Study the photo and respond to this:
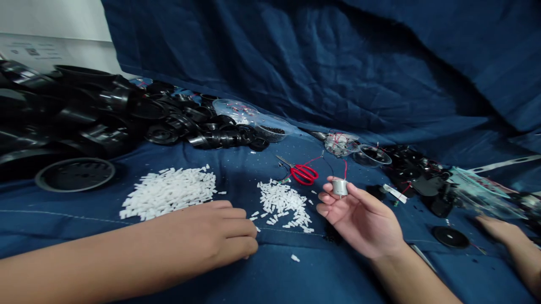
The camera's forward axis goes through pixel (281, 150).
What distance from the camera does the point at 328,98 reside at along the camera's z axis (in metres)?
0.43

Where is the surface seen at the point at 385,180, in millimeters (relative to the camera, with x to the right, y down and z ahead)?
(391, 149, 500)

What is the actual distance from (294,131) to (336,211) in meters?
0.42

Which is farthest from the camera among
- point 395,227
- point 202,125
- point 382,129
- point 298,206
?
point 382,129

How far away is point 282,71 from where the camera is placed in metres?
0.36

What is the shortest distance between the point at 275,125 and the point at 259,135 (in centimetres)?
16.4

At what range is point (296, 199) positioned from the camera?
287 millimetres

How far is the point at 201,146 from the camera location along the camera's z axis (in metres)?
0.28

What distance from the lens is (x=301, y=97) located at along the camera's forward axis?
1.391ft

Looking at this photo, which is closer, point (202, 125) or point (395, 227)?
point (395, 227)

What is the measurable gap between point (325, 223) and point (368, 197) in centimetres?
13.0

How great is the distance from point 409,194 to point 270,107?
2.148ft

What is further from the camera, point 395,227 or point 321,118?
point 321,118

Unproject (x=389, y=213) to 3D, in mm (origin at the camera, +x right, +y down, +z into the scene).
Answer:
(155, 121, 191)

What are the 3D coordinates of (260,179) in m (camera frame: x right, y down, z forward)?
(-0.049, 0.086, 0.299)

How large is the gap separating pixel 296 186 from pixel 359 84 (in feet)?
1.41

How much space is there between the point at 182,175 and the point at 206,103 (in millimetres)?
289

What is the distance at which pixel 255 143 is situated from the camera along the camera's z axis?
37.2 centimetres

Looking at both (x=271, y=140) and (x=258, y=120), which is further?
(x=258, y=120)

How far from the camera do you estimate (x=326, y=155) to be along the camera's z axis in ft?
1.72

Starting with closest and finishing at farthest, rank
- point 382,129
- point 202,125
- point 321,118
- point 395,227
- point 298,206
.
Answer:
point 395,227
point 298,206
point 202,125
point 321,118
point 382,129

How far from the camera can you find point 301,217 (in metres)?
0.26

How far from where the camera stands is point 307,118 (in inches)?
20.19
